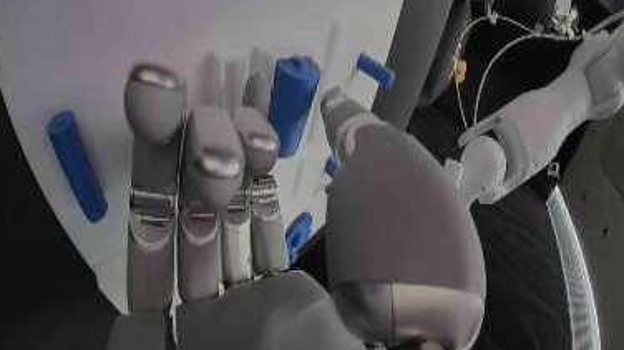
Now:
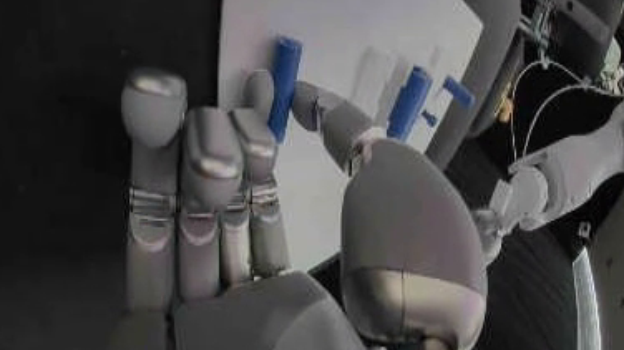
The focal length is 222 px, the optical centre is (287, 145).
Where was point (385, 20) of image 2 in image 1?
[231, 19]
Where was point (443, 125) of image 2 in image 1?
[380, 107]
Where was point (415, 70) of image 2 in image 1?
[291, 69]
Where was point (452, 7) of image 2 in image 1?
out of view
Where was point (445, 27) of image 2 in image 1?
[345, 1]
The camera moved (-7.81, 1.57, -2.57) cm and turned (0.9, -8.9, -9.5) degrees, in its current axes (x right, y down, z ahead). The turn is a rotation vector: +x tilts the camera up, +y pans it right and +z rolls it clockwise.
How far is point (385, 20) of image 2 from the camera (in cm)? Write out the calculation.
In image 1: (231, 19)
Lens distortion: too large to triangulate
Estimated depth ≈ 14.9 cm
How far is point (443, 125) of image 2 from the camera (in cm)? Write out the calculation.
In image 1: (380, 107)
Lens distortion: too large to triangulate
Estimated depth ≈ 37.7 cm
